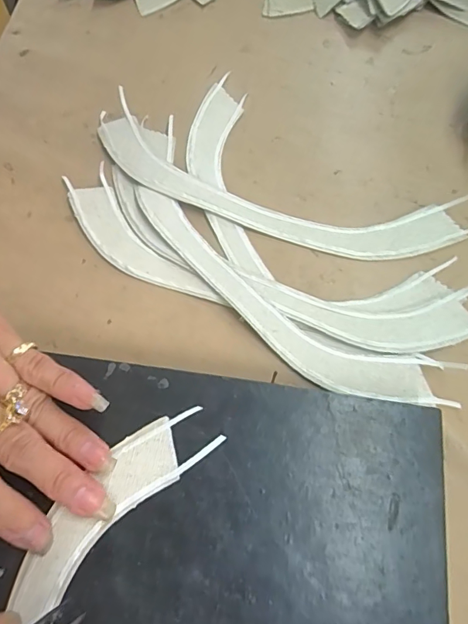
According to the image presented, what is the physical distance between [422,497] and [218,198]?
0.205 metres

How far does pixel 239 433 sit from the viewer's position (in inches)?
8.48

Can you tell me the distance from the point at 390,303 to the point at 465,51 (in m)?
0.244

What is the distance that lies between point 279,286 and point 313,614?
0.528 feet

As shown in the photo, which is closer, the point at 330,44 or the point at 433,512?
the point at 433,512

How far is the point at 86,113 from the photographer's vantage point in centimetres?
32.8

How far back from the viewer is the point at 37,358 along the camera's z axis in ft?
0.671

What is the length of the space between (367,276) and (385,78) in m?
0.176

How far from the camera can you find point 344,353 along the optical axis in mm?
252

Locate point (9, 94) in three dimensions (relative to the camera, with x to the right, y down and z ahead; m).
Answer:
(-0.172, -0.167, 0.339)

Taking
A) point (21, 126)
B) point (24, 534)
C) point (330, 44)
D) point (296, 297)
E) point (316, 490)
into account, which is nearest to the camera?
point (24, 534)

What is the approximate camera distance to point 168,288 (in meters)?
0.271

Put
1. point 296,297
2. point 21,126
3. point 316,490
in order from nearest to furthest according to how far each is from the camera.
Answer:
point 316,490 → point 296,297 → point 21,126

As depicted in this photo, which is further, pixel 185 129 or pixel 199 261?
pixel 185 129

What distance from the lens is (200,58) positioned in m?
0.357

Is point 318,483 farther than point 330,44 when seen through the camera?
No

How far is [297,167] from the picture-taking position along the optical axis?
311 mm

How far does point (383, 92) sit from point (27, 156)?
26.5 centimetres

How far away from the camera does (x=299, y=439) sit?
21.4 centimetres

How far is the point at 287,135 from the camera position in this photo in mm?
325

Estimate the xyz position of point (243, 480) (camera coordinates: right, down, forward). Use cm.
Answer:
(0.5, 7.7, 20.6)

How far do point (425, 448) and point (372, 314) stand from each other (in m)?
0.079

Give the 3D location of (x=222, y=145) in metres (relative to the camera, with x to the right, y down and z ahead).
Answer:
(-0.008, -0.118, 0.316)
